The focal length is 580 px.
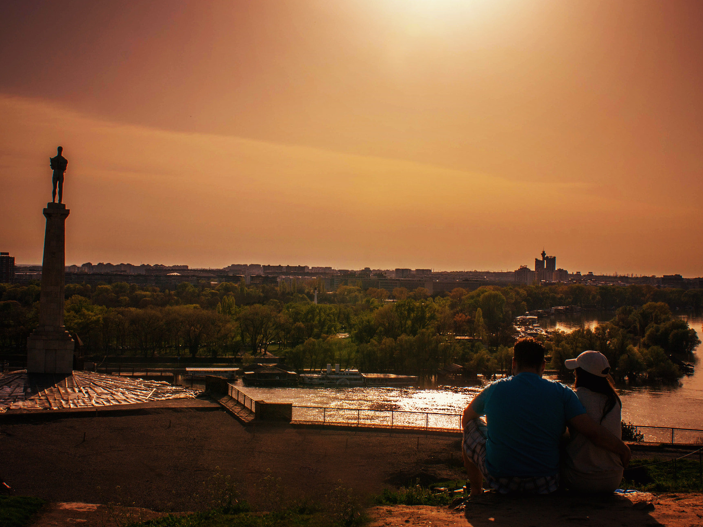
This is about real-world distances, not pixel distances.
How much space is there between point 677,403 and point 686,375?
12311 mm

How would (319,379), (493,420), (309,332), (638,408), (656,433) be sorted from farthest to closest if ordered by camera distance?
(309,332) > (319,379) > (638,408) > (656,433) > (493,420)

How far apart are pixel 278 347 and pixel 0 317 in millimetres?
24275

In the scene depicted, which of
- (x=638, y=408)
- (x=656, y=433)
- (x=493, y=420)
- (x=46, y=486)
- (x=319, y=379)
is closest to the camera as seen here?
(x=493, y=420)

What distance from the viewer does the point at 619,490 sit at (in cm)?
546

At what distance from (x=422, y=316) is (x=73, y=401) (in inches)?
1736

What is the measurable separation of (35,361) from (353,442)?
1147 cm

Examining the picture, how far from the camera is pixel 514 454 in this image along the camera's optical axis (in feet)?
16.5

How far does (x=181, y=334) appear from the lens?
49.9 metres

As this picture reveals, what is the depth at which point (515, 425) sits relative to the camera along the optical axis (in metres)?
4.91

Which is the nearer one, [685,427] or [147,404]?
[147,404]

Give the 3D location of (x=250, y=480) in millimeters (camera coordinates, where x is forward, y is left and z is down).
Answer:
(10211, 1773, 3836)

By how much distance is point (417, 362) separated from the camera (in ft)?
157

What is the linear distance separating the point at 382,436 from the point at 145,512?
660 cm

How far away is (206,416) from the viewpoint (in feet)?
51.0

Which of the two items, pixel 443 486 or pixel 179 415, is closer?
pixel 443 486

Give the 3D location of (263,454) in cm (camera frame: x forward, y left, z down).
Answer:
(1197, 183, 395)

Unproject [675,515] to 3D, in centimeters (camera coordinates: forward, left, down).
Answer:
(520, -298, 232)

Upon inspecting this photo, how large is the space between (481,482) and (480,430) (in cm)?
55

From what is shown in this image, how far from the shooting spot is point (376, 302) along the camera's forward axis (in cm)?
7874

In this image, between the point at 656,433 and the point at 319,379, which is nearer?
the point at 656,433

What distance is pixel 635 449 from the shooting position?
529 inches

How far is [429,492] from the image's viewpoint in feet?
26.8
